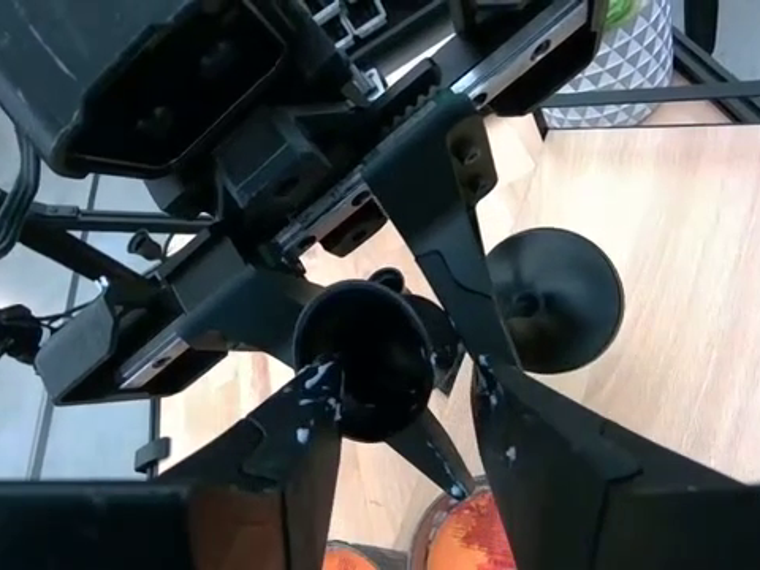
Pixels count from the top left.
Input: How far to the left or right of where the gripper is pointing is the cup at pixel x=360, y=357? Report lengths in centimeters. Digits only. Positive means right.
Output: -0.9
Input: how much up/down does the arm need to go, in the gripper's frame, to face the cup at pixel x=360, y=357 straight on
Report lengths in centimeters. Digits only. Use signs: + is up.
Output: +0.4
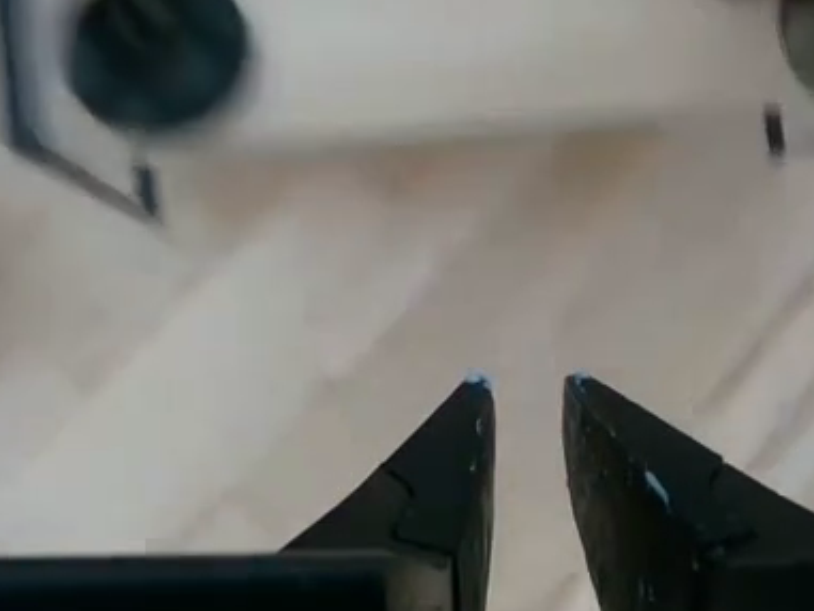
Input: How far to the left or right of where the gripper is pointing is the black candle stick holder at pixel x=159, y=45? Report lengths in centimeters. Digits only. Positive means right.
Output: -12.0
Input: how much up/down does the arm need to go, in the gripper's frame, to face the black candle stick holder at pixel x=159, y=45 straight on
Report lengths in centimeters. Digits only. Use signs: + is up.
Output: +5.0
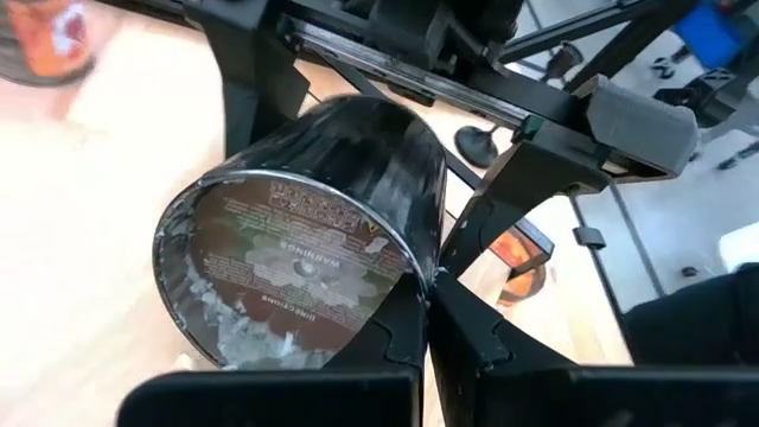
Input: How far to the left or right of where the gripper is pointing is the dark ribbed tin at pixel x=297, y=248? Report lengths in centimeters. Digits only. Use signs: + is right.
Output: -3.9
Input: how much up/down does the arm need to go, in the gripper's frame, to face the dark ribbed tin at pixel x=297, y=248 straight on
Report lengths in centimeters. Digits only. Positive means up.
Output: +0.2
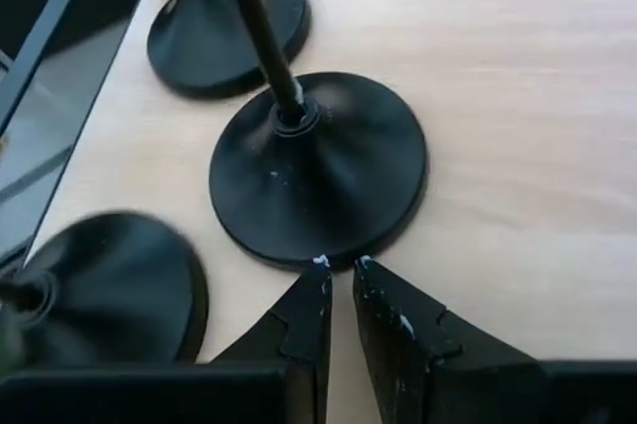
Input: How far to the left or right of where the gripper is pointing is the candle stick holders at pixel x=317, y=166? Report lengths in centimeters. Digits only. Positive means right.
Output: -0.5
Input: how much up/down does the arm need to go, in the gripper's frame, to face the candle stick holders straight on
Report lengths in centimeters. Digits only. Count up as positive.
Output: +2.3
